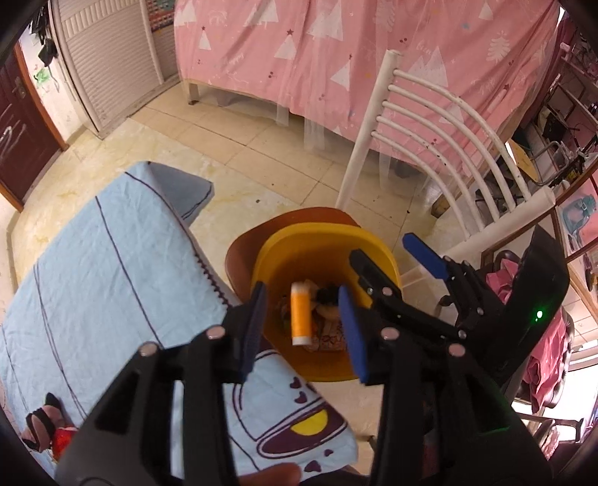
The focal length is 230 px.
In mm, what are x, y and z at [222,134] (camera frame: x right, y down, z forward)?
(-521, -659, 1326)

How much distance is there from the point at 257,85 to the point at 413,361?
4.567 ft

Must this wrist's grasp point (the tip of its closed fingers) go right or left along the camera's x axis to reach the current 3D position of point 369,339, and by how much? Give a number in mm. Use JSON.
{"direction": "right", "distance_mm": 25}

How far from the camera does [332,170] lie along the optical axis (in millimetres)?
1256

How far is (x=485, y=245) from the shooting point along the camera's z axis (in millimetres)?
297

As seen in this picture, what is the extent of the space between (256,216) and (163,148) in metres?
0.875

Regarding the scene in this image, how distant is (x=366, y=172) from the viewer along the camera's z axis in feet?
4.174

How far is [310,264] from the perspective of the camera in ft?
1.433

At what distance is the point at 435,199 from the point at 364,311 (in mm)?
1412

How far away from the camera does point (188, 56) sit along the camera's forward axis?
106.7 cm

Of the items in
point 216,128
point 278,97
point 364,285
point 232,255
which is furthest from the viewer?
point 216,128

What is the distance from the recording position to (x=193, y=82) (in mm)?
1262

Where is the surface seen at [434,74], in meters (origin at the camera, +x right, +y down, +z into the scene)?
(0.603, -0.740, 0.726)

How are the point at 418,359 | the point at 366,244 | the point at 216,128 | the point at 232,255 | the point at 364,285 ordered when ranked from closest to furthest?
the point at 418,359
the point at 364,285
the point at 366,244
the point at 232,255
the point at 216,128

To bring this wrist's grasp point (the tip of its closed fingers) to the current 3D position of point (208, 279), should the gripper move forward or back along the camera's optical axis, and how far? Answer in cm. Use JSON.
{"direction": "forward", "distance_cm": 6.1}

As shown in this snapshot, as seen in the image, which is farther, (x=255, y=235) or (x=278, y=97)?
(x=278, y=97)

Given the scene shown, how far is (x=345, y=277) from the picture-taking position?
454mm

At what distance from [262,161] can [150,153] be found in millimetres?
805

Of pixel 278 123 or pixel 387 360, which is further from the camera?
pixel 278 123

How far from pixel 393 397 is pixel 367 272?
0.115 m

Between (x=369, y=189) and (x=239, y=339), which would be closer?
(x=239, y=339)

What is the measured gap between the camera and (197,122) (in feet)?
4.518

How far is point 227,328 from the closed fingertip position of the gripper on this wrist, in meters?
0.056

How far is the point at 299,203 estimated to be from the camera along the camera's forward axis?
1144 millimetres

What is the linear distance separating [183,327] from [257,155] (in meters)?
1.231

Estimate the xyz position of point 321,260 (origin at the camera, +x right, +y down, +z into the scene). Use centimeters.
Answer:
(3.4, 4.4, 42.6)

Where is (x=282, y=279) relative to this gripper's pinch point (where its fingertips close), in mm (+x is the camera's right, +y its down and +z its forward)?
(-40, 49, 316)
